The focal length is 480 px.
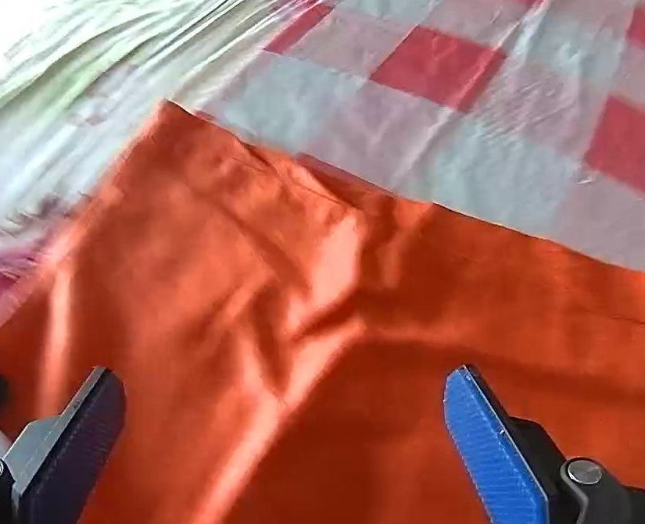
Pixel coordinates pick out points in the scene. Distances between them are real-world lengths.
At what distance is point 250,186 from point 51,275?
4.41 inches

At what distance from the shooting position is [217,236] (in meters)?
0.207

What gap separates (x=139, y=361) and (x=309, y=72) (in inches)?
7.01

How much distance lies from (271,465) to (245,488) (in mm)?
13

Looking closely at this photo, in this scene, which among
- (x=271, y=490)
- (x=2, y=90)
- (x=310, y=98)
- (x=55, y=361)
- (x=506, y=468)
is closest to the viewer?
(x=506, y=468)

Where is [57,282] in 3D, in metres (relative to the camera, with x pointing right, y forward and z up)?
(-0.130, 0.213, -0.011)

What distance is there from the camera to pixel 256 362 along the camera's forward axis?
0.577ft

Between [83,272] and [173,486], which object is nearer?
[173,486]

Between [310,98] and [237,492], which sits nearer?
[237,492]

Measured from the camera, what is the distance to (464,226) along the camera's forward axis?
18.0 centimetres

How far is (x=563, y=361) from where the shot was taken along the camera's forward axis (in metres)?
0.150

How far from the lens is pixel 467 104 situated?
0.223 metres

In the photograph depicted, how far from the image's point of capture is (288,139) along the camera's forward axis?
0.766 ft

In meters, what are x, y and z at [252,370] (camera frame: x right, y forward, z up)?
(-0.025, 0.174, -0.040)

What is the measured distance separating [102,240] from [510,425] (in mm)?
200

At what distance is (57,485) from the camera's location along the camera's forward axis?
0.069 metres

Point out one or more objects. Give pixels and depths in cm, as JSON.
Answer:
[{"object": "pants", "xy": [401, 396], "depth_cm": 15.7}]

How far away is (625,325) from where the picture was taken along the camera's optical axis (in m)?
0.148
